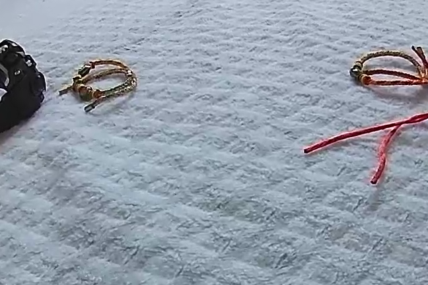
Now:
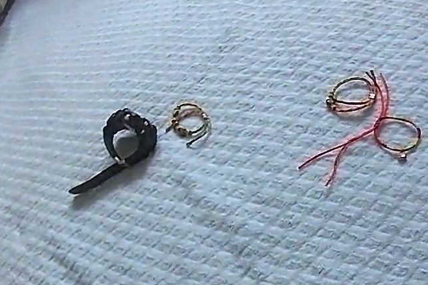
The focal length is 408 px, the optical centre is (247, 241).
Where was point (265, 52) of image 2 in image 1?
[246, 20]
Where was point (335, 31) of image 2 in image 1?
[353, 12]
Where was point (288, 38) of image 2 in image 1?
[283, 10]
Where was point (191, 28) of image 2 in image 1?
out of view
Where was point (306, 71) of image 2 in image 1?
[312, 39]
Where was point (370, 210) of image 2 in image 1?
out of view
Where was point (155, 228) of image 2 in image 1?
out of view
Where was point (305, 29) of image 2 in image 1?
[309, 6]
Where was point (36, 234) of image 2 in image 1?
out of view
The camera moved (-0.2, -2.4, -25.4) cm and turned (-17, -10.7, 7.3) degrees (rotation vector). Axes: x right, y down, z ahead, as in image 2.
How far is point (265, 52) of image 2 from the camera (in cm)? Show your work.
Same point in image 1: (246, 20)
Lens distortion: too large to triangulate
Depth by eye ≈ 49.5 cm
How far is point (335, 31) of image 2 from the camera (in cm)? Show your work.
Same point in image 1: (353, 12)
Lens distortion: too large to triangulate
Depth by eye ≈ 47.5 cm
